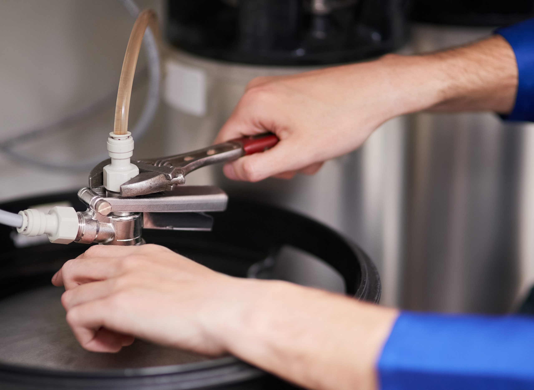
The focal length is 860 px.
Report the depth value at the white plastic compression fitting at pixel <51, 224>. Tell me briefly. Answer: It's roughly 57.5cm from the lens.
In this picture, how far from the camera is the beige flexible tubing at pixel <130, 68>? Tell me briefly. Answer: It's 59.4cm away.
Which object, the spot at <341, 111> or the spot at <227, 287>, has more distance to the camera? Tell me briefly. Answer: The spot at <341, 111> is the more distant one.
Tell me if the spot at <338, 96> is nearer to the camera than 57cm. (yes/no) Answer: No.
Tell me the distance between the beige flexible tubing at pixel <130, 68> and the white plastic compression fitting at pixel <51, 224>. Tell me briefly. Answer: About 12.0cm.
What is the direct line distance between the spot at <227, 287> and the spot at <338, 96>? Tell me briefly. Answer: 23.9cm
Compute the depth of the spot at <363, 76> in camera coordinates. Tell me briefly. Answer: 72.9cm.
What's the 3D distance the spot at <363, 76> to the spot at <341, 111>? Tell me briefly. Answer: 4.1cm or so.
